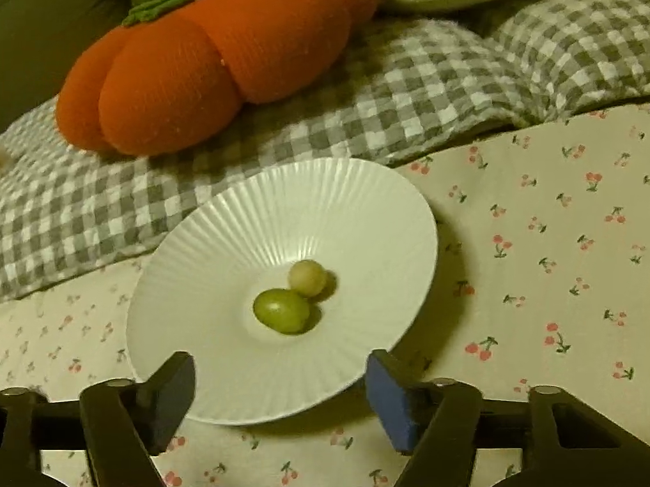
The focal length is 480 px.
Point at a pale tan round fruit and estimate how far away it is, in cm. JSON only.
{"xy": [305, 278], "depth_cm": 30.8}
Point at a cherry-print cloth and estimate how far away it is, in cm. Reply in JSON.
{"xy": [601, 265], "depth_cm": 24.0}
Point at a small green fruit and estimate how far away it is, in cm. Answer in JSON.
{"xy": [281, 311], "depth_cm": 29.6}
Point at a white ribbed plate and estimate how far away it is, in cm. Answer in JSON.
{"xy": [345, 202], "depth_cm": 33.6}
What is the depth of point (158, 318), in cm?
32.1
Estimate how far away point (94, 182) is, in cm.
45.5
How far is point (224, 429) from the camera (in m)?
0.273
